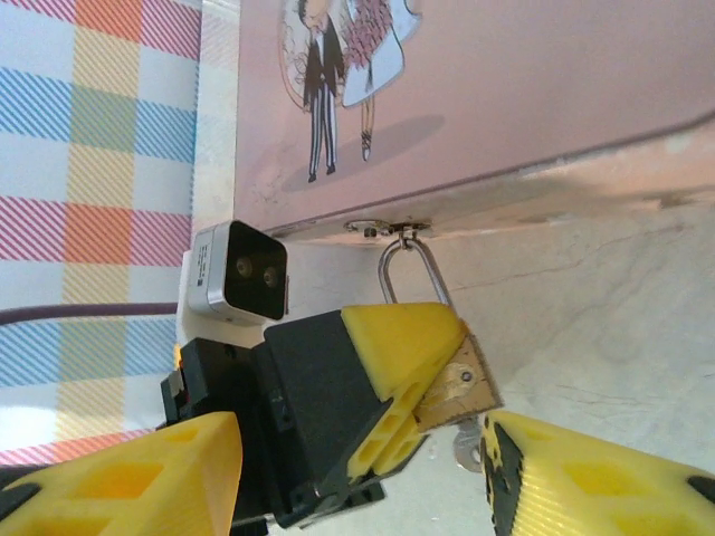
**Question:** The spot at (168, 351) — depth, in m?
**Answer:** 0.711

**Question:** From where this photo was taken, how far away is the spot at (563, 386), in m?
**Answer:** 0.179

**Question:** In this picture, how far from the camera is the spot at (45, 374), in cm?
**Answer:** 61.8

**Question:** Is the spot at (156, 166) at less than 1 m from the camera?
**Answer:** Yes

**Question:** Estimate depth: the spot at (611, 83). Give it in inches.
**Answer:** 3.4

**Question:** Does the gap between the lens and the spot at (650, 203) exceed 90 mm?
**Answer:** Yes

